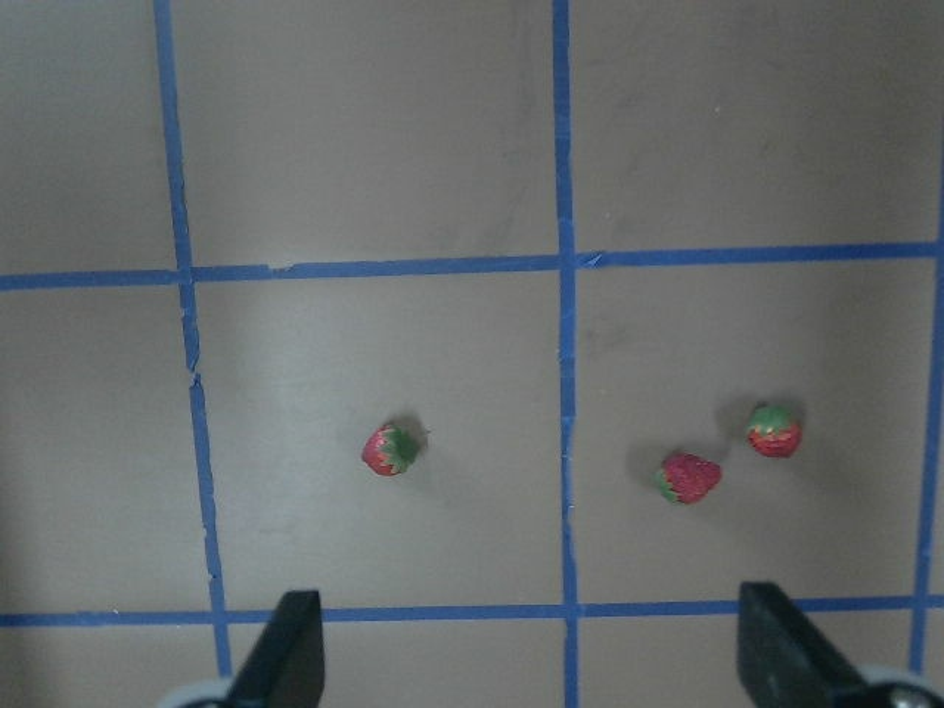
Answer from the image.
What does the strawberry at (686, 478) measure across in cm? Answer in a sentence.
The real-world width of the strawberry at (686, 478) is close to 3.1 cm.
